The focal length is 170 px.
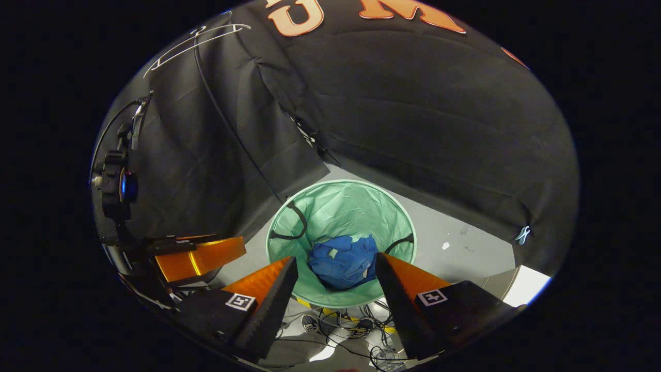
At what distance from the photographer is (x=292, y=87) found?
70.8 cm

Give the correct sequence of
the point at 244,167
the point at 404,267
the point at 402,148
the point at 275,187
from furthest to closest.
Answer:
the point at 275,187 → the point at 244,167 → the point at 402,148 → the point at 404,267

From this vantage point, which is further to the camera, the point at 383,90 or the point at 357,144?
the point at 357,144

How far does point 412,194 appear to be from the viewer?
828 mm

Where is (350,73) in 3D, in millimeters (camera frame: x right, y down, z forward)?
(74, -531, 500)

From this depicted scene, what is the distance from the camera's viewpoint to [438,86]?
14.09 inches

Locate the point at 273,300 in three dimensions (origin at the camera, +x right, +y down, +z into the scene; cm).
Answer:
(-3.7, 8.0, 7.8)

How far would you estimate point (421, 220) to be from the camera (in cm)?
76.9

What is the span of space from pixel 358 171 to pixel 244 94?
2.726 feet

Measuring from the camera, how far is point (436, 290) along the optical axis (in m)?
0.066

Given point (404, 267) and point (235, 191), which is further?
point (235, 191)

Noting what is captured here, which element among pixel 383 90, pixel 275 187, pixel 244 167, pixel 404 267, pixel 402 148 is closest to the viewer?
pixel 404 267

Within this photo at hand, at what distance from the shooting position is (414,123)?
53.5 centimetres

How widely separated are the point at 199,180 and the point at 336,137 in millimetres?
793

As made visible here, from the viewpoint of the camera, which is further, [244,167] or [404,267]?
[244,167]

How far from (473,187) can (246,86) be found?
1.268m

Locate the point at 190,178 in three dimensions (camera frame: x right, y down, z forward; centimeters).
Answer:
(-73.3, -6.8, 62.2)

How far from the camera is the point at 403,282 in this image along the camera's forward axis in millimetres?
91

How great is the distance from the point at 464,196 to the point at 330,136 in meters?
0.802

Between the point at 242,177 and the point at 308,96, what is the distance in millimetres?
604

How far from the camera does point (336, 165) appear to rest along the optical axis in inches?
41.16

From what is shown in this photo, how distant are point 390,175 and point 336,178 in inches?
12.67

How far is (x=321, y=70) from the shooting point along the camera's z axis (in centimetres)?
54.7
